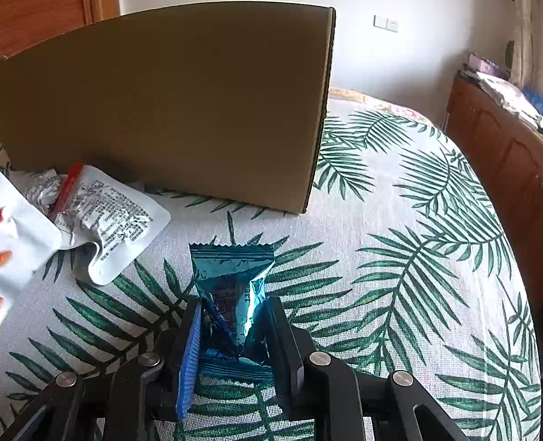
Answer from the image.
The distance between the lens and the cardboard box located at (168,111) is 0.13 meters.
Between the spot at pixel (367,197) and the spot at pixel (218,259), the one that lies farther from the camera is the spot at pixel (367,197).
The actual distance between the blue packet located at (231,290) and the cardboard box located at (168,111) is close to 0.10 meters.
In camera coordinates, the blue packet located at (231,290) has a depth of 0.11 meters.
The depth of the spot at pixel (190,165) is 0.16 meters.
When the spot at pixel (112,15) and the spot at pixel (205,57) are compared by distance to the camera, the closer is the spot at pixel (205,57).
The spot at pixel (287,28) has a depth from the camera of 0.10 meters.
